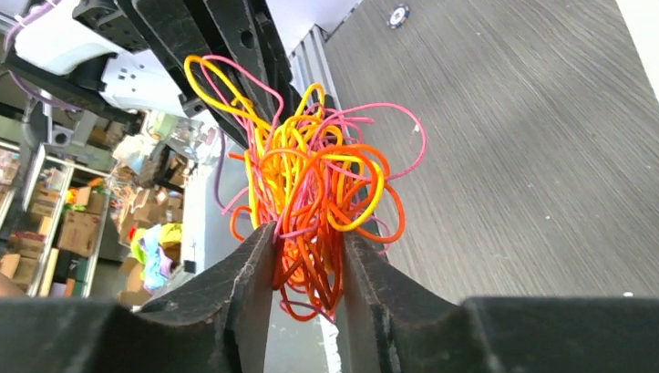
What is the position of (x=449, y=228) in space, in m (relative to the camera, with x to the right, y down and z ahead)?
(0.125, 0.044, 0.415)

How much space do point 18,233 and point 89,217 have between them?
568mm

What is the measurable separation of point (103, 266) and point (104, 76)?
3723 millimetres

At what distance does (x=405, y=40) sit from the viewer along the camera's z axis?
56.4 centimetres

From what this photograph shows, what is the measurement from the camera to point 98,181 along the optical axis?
4.016 metres

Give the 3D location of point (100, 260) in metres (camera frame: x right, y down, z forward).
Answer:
(-2.160, 0.697, 3.616)

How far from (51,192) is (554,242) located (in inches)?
172.79

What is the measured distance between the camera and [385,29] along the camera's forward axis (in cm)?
61.1

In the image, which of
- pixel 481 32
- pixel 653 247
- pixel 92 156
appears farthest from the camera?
pixel 92 156

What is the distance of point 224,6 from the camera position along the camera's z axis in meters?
0.197

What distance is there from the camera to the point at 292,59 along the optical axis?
82.4 cm

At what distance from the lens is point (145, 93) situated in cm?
49.8

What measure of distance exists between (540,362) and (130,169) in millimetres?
4285

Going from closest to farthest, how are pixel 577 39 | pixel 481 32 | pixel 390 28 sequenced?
pixel 577 39
pixel 481 32
pixel 390 28

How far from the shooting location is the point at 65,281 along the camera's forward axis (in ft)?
11.073

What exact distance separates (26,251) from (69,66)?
3.705 m

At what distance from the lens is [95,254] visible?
11.579ft

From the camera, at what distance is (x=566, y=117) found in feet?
1.177

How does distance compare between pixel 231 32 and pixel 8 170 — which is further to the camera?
pixel 8 170

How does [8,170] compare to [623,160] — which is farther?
[8,170]

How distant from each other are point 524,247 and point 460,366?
360mm

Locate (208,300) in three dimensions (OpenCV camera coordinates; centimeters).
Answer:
(-2.4, 2.2, 7.7)

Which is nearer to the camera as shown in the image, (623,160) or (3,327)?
(3,327)
